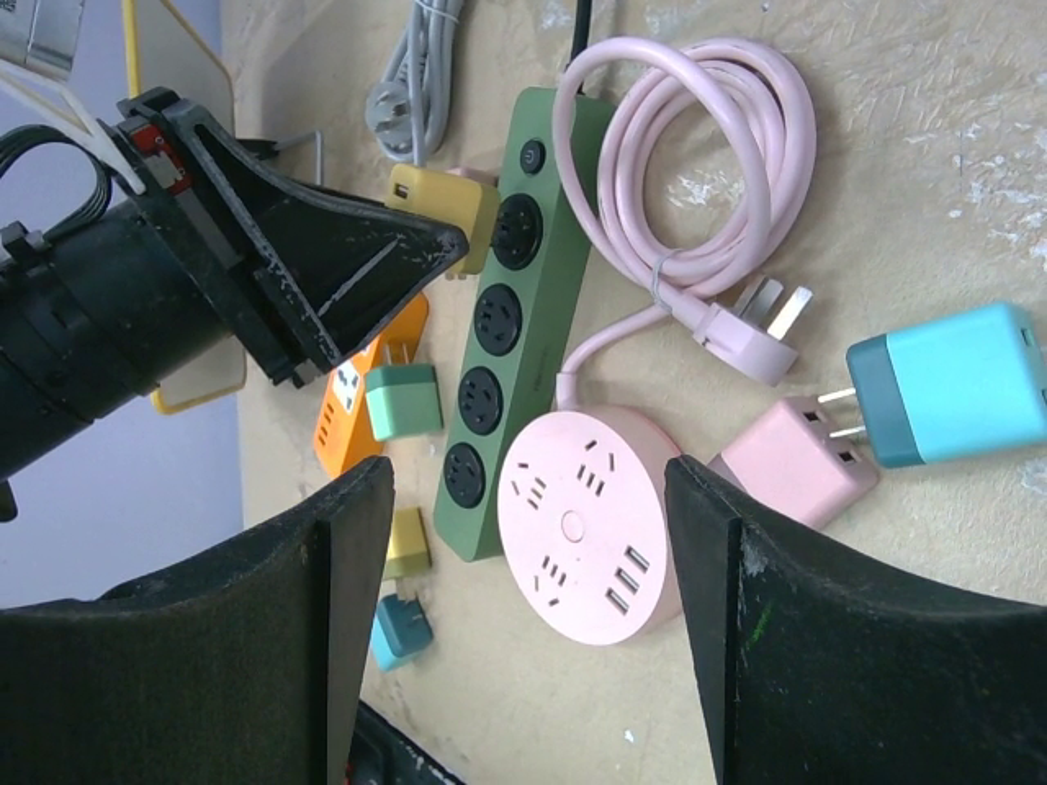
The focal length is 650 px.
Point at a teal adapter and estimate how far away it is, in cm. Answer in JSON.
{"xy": [951, 388], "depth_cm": 18.1}
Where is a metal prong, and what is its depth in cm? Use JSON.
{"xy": [794, 306], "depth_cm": 22.8}
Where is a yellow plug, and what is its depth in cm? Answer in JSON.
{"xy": [463, 203], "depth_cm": 28.2}
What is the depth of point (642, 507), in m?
0.265
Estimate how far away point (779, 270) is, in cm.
24.4
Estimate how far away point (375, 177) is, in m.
0.470
